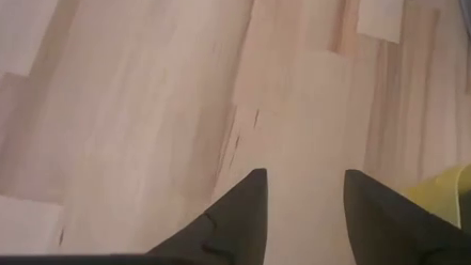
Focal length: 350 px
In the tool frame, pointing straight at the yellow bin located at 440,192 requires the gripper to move down.
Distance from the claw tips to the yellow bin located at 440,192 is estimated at 6.2 inches.
